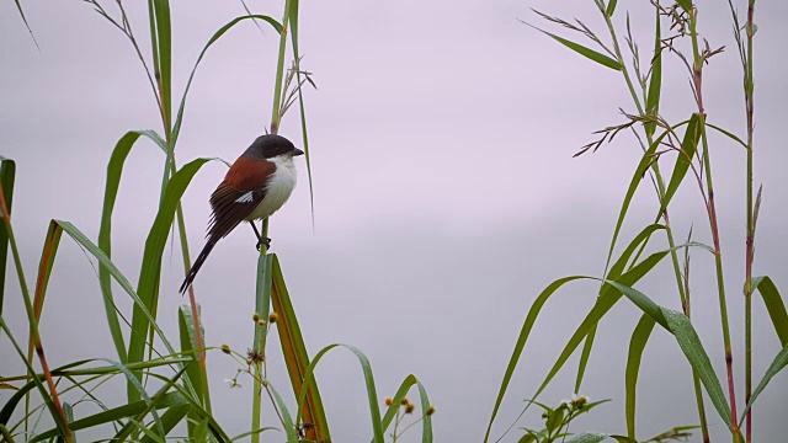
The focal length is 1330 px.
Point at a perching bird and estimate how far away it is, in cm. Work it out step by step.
Position in the image: (250, 192)
Endpoints: (180, 291), (288, 140)
Apparent span = sqrt((288 - 180)^2 + (291 - 140)^2) = 186 px
Physical span: about 20.0 cm
Distance from the camera = focal length * physical span / apparent span = 1330 * 20.0 / 186 = 143.0 cm
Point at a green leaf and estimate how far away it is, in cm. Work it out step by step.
Position in the image: (155, 262)
Endpoints: (128, 398), (187, 164)
Apparent span = sqrt((187 - 128)^2 + (398 - 164)^2) = 241 px
Physical span: about 19.6 cm
Distance from the camera = focal length * physical span / apparent span = 1330 * 19.6 / 241 = 108.2 cm
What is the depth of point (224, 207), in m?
1.39
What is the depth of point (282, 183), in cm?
145.5
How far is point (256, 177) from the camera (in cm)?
143.1
